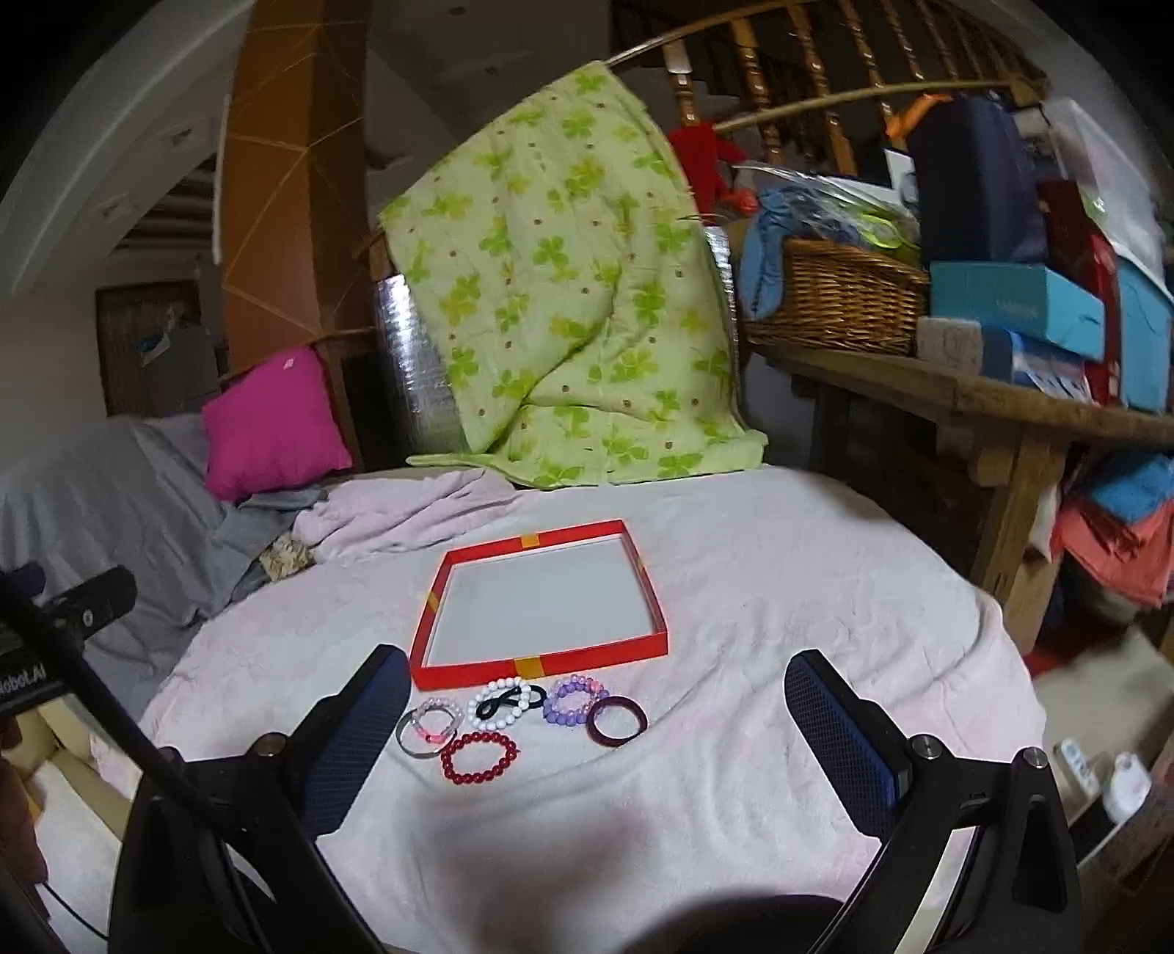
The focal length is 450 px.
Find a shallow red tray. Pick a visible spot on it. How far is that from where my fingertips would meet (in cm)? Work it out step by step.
Where the fingertips would meet: pixel (598, 641), depth ≈ 12.9 cm
Shallow red tray: pixel (542, 666), depth ≈ 42.3 cm
Ahead = object depth − fingertip depth = 42.3 − 12.9 = 29.4 cm
Right of the fingertips ≈ -5.2 cm
Down from the fingertips ≈ 10.9 cm
Distance = √(ahead² + right² + down²) = √(29.4² + (-5.2)² + 10.9²) = 31.8 cm
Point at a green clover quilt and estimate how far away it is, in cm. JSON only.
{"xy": [558, 293], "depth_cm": 102.3}
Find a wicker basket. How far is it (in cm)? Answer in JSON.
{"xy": [828, 293], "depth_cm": 68.7}
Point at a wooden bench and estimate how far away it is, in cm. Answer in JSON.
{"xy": [954, 389], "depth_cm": 39.2}
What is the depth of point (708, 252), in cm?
98.6
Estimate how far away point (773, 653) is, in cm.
41.1
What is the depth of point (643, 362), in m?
1.09
